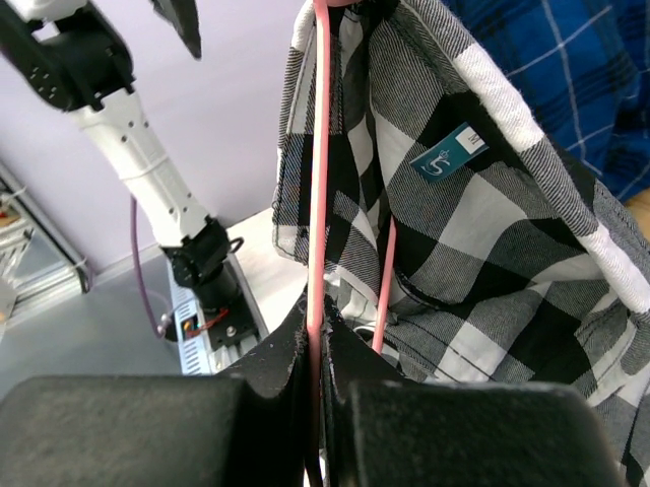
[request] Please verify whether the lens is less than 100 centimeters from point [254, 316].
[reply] Yes.
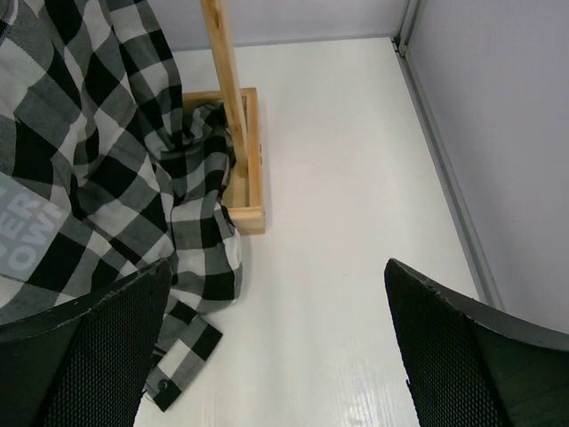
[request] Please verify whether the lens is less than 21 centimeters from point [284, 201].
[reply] No.
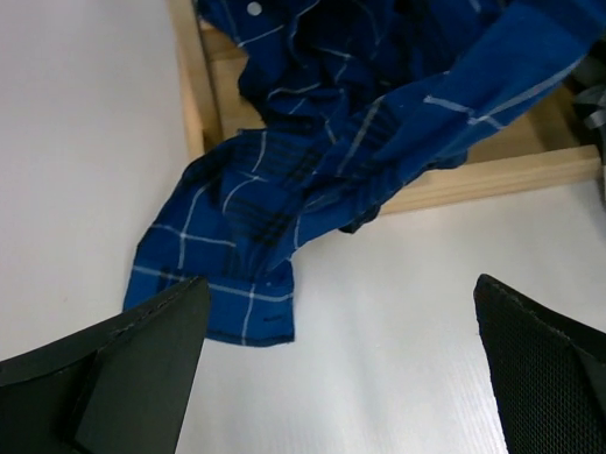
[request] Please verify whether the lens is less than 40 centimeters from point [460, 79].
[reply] Yes.
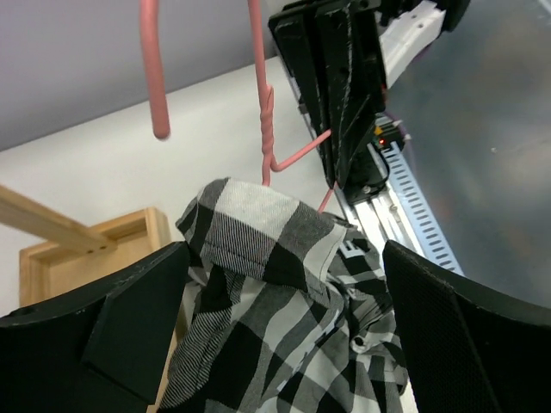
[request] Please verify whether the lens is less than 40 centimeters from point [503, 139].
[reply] No.
